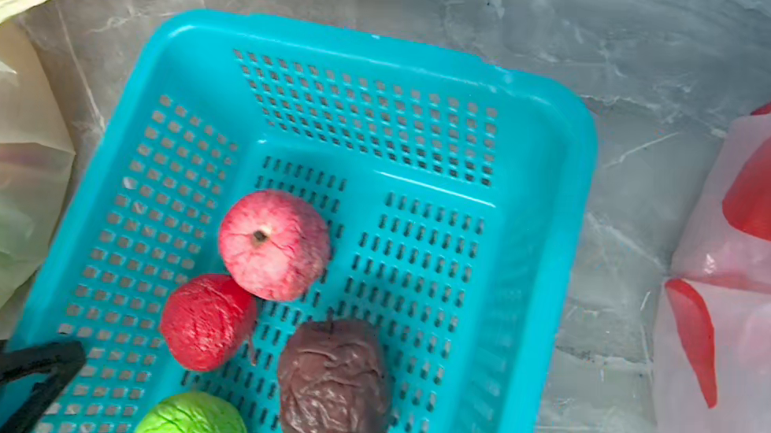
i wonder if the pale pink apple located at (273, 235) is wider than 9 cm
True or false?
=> false
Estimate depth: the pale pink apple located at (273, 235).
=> Roughly 32.2 cm from the viewpoint.
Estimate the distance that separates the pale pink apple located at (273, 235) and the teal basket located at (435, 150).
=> They're about 11.2 cm apart.
